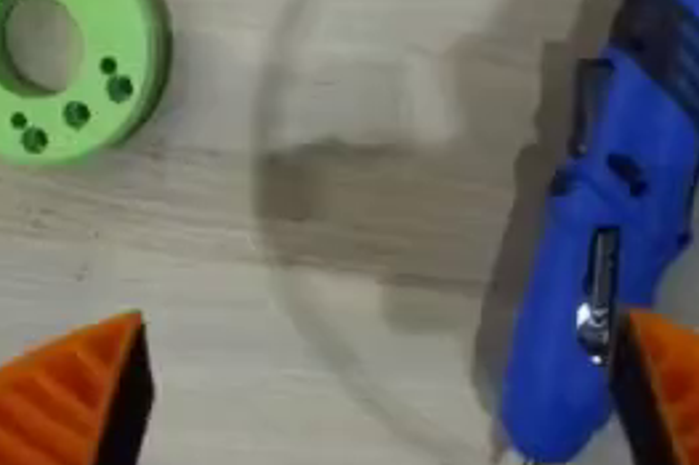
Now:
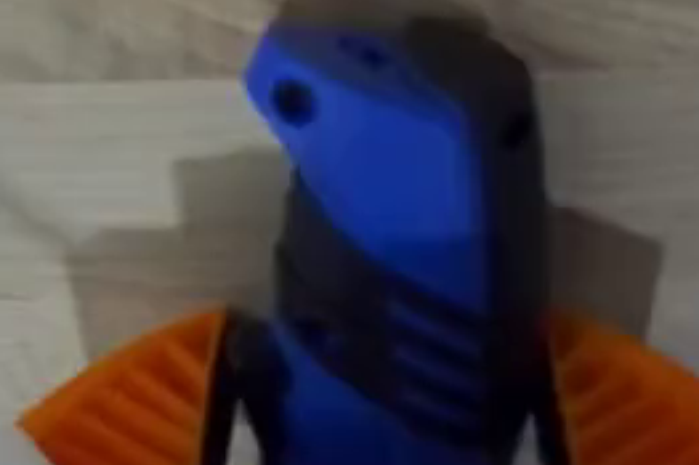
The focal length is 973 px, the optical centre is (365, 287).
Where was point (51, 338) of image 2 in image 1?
[443, 86]
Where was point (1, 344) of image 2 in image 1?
[413, 85]
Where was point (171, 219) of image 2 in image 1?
[532, 19]
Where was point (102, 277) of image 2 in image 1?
[484, 50]
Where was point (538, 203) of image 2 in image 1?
out of view
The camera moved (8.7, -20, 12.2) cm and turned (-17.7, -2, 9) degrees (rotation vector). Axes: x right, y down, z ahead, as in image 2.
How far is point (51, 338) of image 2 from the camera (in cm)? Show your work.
Same point in image 1: (443, 86)
Lens distortion: small
With the camera's turn undone = (443, 86) rotated by (17.7, 2, -9) degrees = (427, -275)
Parallax in y = -275 - 338 = -613 px
Pixels from centre = -275 - 287 = -562 px
Depth = (focal length · move down - pixels from centre · move ahead) / parallax = (973 · (-20) - (-562) · 12.2) / (-613) = (-19460 - (-6856.4)) / (-613) = -12603.6 / (-613) = 20.6 cm
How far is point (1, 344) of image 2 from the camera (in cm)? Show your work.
Same point in image 1: (413, 85)
Lens distortion: small
With the camera's turn undone = (413, 85) rotated by (17.7, 2, -9) degrees = (393, -270)
Parallax in y = -270 - 344 = -614 px
Pixels from centre = -270 - 287 = -557 px
Depth = (focal length · move down - pixels from centre · move ahead) / parallax = (973 · (-20) - (-557) · 12.2) / (-614) = (-19460 - (-6795.4)) / (-614) = -12664.6 / (-614) = 20.6 cm
